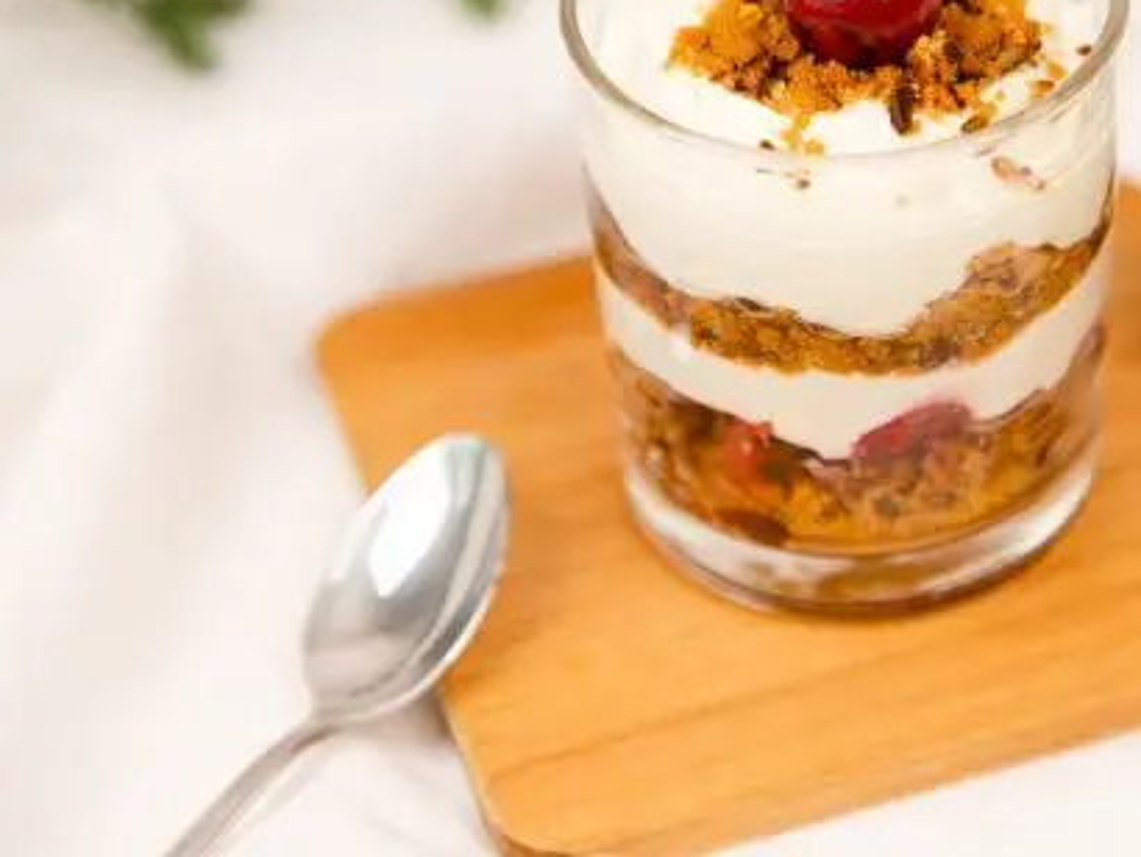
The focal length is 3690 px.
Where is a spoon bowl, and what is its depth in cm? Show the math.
Location: (407, 582)
Endpoints: (335, 716), (485, 443)
Size in the image = √((485 - 335)² + (716 - 443)²) = 311 px
True size ≈ 4.3 cm
Depth = focal length · true size / size in the image = 3690 · 4.3 / 311 = 51.0 cm
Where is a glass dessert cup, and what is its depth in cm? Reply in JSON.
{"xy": [852, 254], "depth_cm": 46.7}
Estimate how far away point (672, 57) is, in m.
0.487
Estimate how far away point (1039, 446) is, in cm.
50.5
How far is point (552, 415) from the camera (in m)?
0.546
